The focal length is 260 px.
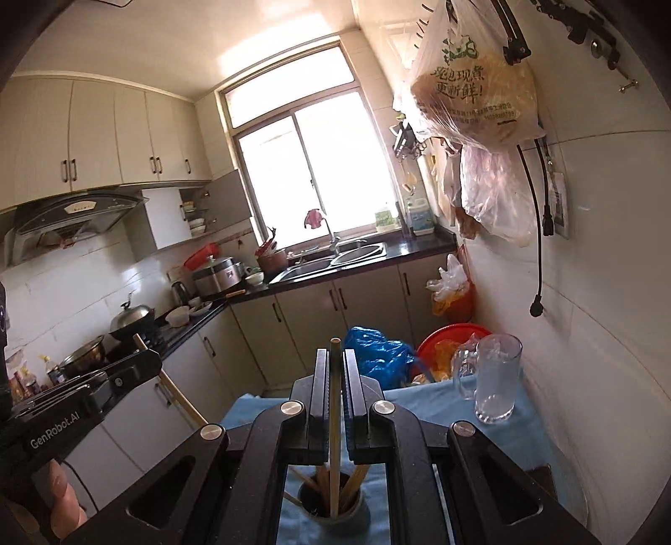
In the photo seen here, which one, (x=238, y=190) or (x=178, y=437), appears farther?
(x=238, y=190)

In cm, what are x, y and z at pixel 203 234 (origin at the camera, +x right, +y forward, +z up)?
(-105.3, 192.2, 45.7)

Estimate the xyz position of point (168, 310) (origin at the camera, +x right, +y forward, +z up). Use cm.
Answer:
(-122.1, 166.9, -15.1)

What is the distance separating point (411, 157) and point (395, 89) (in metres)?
0.528

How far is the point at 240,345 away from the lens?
1.649m

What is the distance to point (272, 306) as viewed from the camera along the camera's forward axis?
1.567m

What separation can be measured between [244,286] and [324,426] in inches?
69.18

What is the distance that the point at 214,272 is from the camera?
1551 millimetres

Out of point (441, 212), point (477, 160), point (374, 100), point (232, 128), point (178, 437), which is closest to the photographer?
point (477, 160)

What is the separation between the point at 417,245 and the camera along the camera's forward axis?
141.1 cm

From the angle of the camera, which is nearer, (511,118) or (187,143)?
(511,118)

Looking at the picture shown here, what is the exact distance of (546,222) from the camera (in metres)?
0.354

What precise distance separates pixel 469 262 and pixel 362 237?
0.940m

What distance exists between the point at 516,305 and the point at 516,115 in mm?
561

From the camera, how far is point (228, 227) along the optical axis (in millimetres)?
2018

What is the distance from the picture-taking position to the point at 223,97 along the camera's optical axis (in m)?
1.719

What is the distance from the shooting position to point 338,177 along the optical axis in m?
1.835
